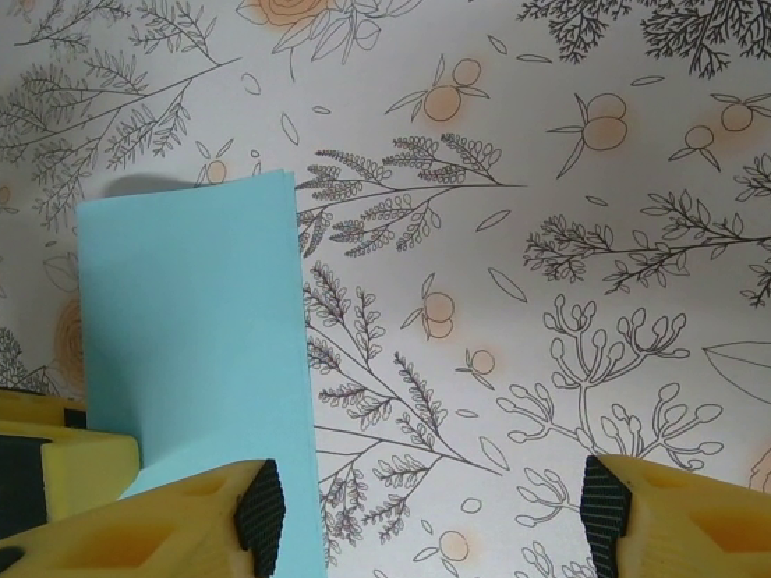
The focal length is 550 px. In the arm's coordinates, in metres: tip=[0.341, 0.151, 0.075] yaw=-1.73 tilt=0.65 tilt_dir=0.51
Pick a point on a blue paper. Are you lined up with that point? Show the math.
Blue paper: at (191, 272)
Spot straight below the gripper: (527, 415)
Gap right in the picture ~ -0.125 m
Gap up in the picture ~ 0.044 m
Picture right, in the arm's axes = (cos(yaw), sin(yaw)) = (cos(-1.73), sin(-1.73)) = (-0.159, -0.987)
Picture up, in the arm's axes = (-sin(yaw), cos(yaw)) = (0.987, -0.159)
Move = gap right * picture right + gap up * picture up = -0.125 * (-0.159, -0.987) + 0.044 * (0.987, -0.159) = (0.063, 0.116) m
New position = tip + move = (0.341, 0.151) + (0.063, 0.116) = (0.404, 0.267) m
Distance to move = sqrt(0.063**2 + 0.116**2) = 0.132 m
Lined up (within 0.02 m)? 0.132 >= 0.02, so no
